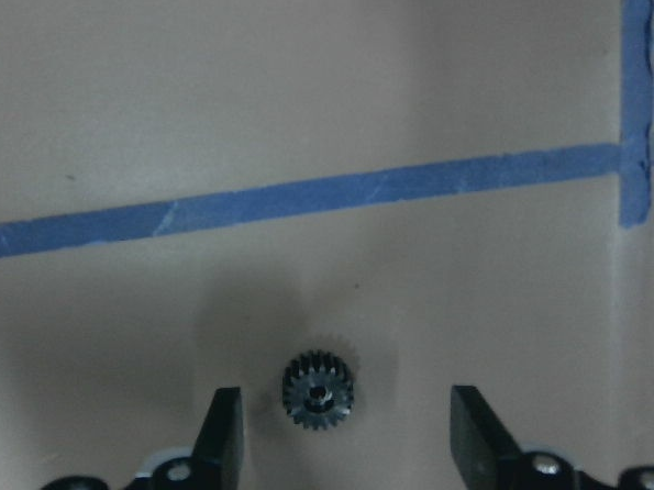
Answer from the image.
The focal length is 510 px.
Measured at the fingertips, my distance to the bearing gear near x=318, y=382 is 1.4 centimetres.
